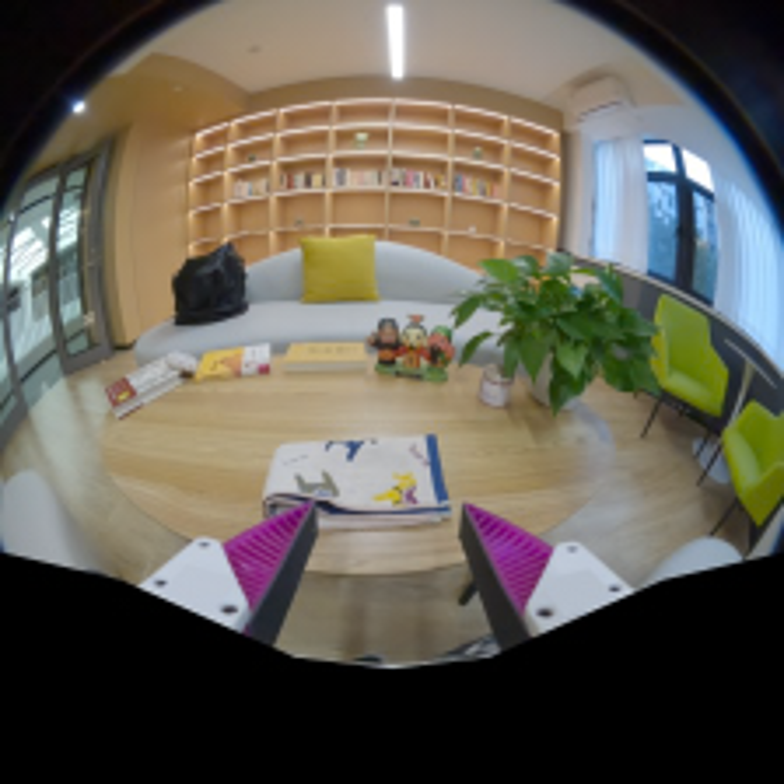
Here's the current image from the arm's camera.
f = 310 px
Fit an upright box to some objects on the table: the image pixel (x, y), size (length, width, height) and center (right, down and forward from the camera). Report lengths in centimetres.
- folded white cloth: [365, 481], [24.3, 13.1, 3.6], [-4.9, 12.4, 40.8] cm

